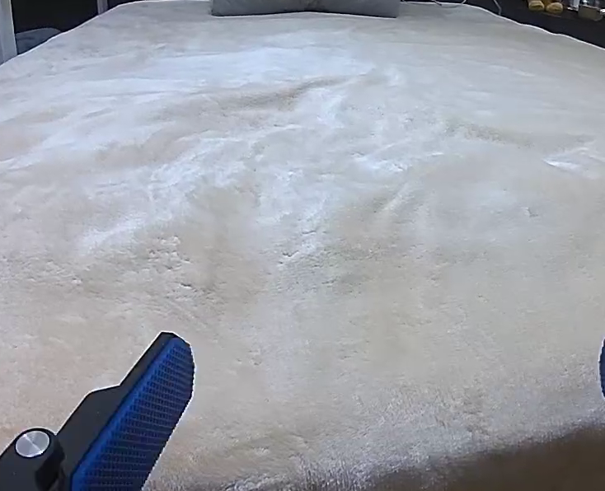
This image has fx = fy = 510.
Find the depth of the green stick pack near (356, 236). This photo doesn't show any green stick pack.
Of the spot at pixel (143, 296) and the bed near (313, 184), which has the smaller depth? The spot at pixel (143, 296).
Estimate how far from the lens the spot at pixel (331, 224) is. 0.304 m.
